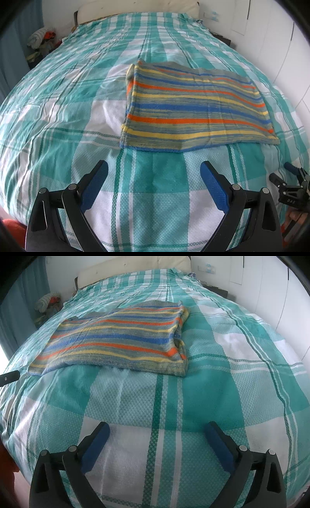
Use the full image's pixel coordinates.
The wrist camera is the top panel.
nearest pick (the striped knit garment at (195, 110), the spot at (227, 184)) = spot at (227, 184)
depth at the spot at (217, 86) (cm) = 24.7
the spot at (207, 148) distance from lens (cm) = 16.3
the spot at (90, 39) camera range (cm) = 71.1
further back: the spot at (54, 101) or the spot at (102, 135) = spot at (54, 101)
